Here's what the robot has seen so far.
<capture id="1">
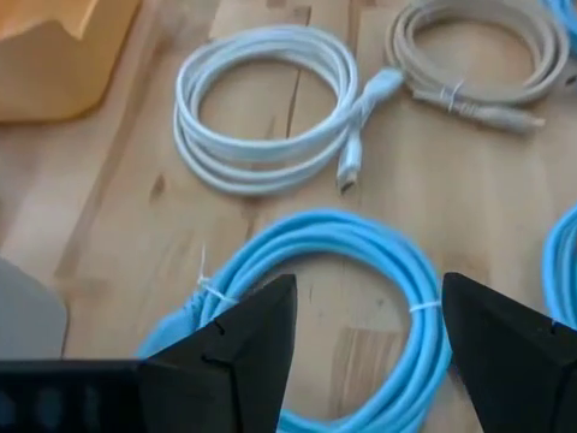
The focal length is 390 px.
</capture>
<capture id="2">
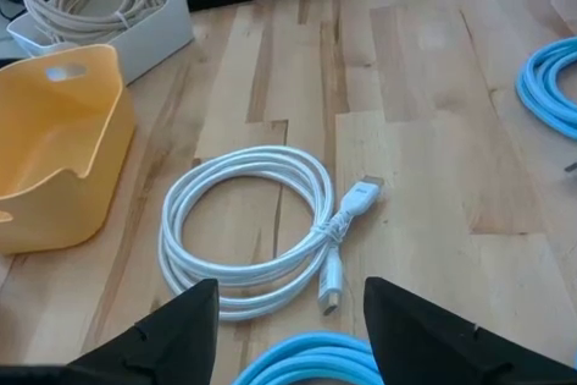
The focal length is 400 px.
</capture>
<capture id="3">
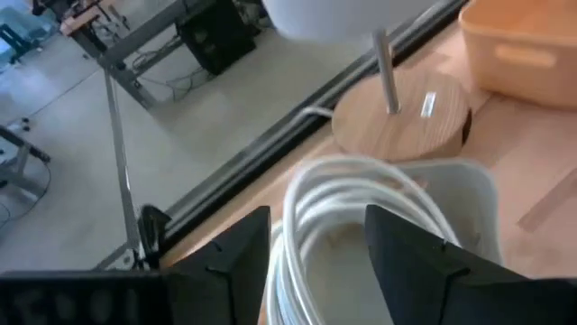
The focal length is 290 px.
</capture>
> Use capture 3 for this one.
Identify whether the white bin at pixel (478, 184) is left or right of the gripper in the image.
right
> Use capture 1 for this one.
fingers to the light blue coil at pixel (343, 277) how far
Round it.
5 in
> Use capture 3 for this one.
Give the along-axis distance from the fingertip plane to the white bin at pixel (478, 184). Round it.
3 in
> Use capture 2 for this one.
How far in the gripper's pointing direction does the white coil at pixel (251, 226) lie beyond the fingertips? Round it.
8 in
